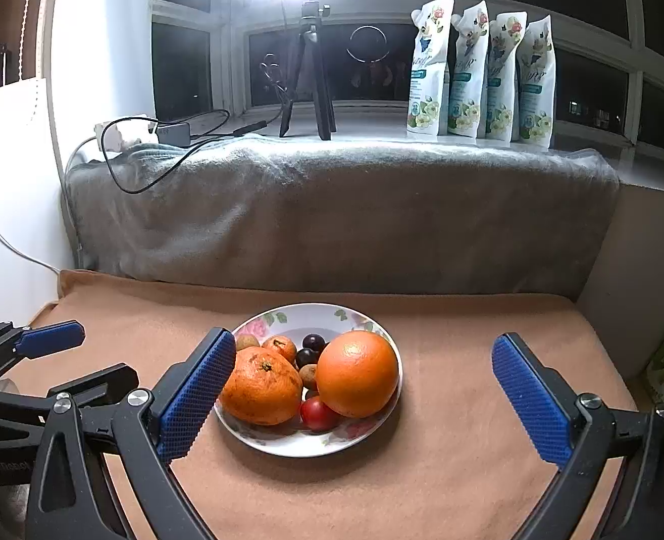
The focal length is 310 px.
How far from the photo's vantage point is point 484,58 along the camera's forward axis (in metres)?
0.329

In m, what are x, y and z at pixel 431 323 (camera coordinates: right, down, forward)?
(0.111, 0.062, 0.334)

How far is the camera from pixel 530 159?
0.268 metres

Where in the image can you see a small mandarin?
(280, 347)

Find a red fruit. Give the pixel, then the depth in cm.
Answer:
[318,414], 23.3 cm

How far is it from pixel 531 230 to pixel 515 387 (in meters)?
0.279

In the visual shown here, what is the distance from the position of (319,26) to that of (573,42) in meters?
1.011

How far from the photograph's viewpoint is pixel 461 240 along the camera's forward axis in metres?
0.321

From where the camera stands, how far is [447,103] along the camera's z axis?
1.302 feet

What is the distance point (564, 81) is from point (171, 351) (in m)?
1.329

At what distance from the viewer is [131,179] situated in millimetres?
344

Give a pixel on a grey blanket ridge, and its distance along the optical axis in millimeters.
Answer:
[335,208], 320 millimeters

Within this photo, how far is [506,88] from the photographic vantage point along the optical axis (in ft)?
1.161

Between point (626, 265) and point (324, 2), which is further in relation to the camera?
point (324, 2)

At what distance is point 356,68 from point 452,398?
1029mm

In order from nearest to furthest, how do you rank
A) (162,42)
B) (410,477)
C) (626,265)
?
(410,477) → (626,265) → (162,42)

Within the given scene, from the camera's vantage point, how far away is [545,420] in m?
0.066

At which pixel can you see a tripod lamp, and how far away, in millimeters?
(321, 94), 359 millimeters

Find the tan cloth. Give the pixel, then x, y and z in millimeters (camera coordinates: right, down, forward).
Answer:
(461,380), at (123, 111, 272)

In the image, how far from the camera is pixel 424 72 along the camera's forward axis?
37.7 cm

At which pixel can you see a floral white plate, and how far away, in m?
[309,317], 0.340 m

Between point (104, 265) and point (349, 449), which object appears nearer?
point (349, 449)

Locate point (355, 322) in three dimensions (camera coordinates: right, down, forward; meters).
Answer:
(0.024, 0.055, 0.323)
